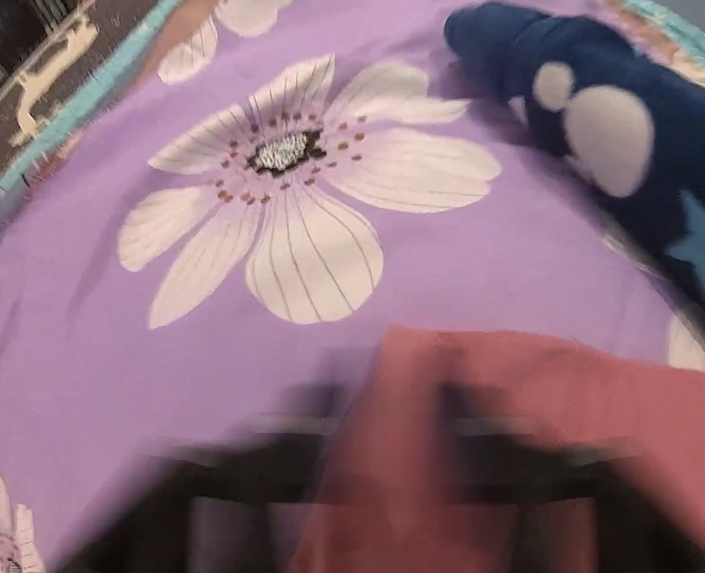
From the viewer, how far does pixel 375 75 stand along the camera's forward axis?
24.4 cm

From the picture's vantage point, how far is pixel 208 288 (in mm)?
184

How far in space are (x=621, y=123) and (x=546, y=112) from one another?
0.160ft

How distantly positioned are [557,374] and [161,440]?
0.19 m

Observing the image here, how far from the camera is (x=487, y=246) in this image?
0.17 m

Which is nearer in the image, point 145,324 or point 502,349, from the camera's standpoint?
point 502,349

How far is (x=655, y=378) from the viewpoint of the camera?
117mm

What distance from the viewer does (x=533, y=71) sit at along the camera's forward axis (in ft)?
0.54

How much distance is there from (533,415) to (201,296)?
16.9 centimetres

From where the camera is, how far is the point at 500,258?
0.531 feet

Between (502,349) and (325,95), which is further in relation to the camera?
(325,95)

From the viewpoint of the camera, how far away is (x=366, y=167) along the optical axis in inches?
7.98

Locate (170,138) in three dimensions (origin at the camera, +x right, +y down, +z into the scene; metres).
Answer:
(-0.152, -0.116, 0.251)

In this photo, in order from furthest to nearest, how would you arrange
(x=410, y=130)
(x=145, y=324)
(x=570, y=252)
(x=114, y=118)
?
1. (x=114, y=118)
2. (x=410, y=130)
3. (x=145, y=324)
4. (x=570, y=252)

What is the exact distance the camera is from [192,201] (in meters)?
0.23

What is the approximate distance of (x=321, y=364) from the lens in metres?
0.15

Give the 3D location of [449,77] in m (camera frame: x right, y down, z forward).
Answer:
(0.073, -0.164, 0.242)

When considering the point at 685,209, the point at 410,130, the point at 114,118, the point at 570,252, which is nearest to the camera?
the point at 685,209

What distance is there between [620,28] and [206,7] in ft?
1.52

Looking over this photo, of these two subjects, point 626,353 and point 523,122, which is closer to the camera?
point 626,353

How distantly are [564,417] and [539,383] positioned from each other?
0.062 feet

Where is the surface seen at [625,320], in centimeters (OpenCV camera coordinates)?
(13.1, 1.9, 13.8)

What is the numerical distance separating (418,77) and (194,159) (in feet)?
0.60
